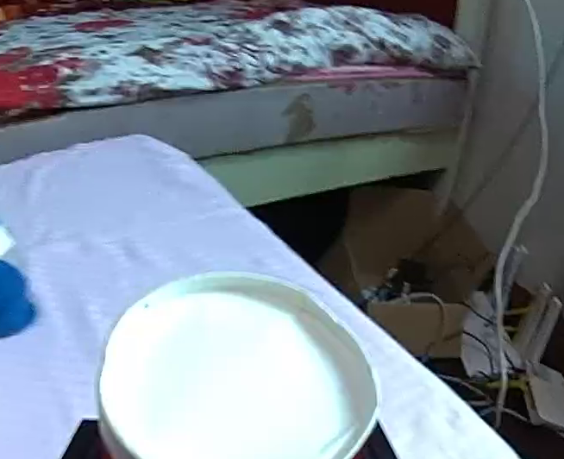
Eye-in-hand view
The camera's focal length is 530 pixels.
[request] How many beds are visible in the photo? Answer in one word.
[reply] One
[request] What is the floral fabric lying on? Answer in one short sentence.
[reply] The floral fabric is lying on the mattress of the bed.
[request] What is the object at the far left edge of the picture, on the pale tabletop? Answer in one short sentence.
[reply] It is a rounded blue object, only partly in view.
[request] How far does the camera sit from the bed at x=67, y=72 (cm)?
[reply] About 61.5 cm
